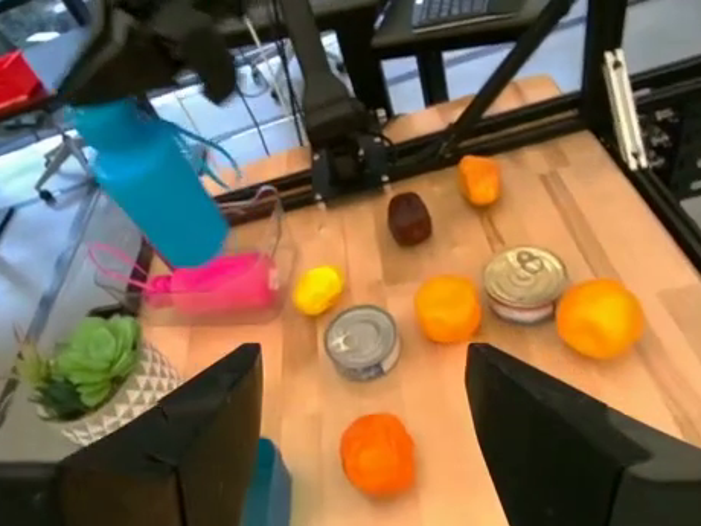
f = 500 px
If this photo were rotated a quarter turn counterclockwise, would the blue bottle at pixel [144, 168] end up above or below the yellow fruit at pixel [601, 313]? Below
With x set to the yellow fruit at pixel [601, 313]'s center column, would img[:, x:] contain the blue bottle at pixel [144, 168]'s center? No
